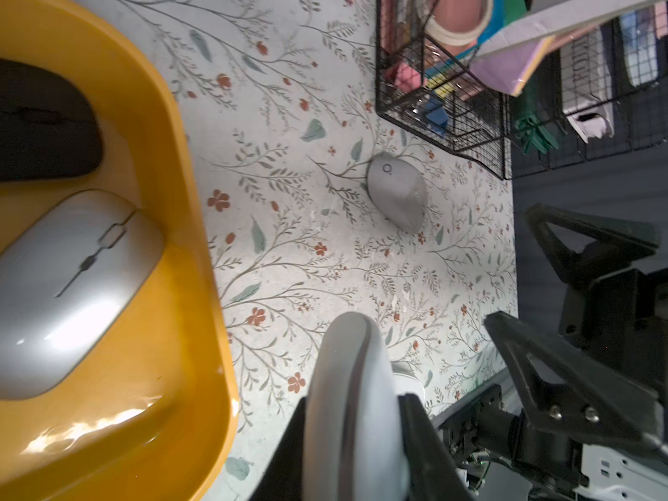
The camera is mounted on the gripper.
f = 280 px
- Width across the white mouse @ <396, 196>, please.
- 8.9 cm
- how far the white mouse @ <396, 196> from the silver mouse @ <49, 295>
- 29.0 cm
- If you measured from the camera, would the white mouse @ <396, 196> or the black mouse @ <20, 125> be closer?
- the black mouse
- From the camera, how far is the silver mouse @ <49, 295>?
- 14.3 cm
